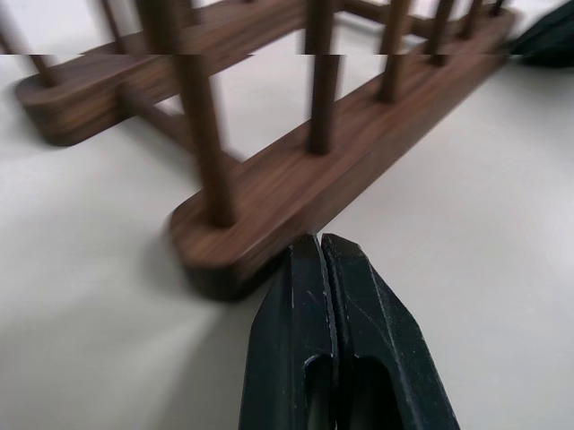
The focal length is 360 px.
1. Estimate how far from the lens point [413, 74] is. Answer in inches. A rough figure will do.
6 inches.
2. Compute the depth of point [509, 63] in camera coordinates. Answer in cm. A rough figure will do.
20 centimeters.
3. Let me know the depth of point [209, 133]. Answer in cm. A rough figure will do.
8 centimeters.
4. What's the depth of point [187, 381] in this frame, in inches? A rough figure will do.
3 inches.
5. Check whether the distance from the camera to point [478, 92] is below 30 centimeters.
Yes.
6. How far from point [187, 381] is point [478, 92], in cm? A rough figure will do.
19 centimeters.
